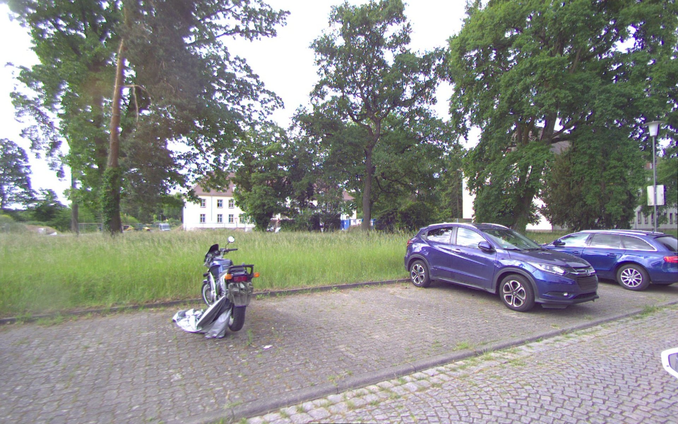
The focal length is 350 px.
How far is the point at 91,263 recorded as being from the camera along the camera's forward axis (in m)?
7.30

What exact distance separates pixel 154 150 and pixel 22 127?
29.3 m

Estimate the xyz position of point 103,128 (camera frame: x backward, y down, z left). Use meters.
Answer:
(-21.64, -5.15, 14.78)

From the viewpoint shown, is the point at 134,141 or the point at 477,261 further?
the point at 134,141

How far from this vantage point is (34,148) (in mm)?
36985

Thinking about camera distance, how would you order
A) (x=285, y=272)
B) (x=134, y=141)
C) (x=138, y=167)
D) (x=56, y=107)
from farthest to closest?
(x=56, y=107) → (x=138, y=167) → (x=134, y=141) → (x=285, y=272)

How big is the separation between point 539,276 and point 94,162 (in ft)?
91.7

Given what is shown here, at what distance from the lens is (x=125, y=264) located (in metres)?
7.23

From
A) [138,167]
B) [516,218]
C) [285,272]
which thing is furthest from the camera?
[516,218]

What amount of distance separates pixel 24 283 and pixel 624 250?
13061 mm

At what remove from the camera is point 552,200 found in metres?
44.1

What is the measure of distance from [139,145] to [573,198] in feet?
142

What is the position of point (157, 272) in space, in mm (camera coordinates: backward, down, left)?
(-7234, 1159, 3835)

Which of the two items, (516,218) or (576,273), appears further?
(516,218)

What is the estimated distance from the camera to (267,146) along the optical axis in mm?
49088

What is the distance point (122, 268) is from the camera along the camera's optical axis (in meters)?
7.13

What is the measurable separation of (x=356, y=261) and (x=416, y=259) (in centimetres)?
188

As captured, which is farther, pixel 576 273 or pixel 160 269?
pixel 160 269

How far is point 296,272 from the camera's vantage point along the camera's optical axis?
8.73 m

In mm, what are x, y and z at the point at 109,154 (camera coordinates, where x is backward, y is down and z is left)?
(-21492, -3556, 14351)

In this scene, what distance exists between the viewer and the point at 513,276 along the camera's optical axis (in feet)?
21.3

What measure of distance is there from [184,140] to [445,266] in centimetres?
2285

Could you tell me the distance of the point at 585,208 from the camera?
38.9m
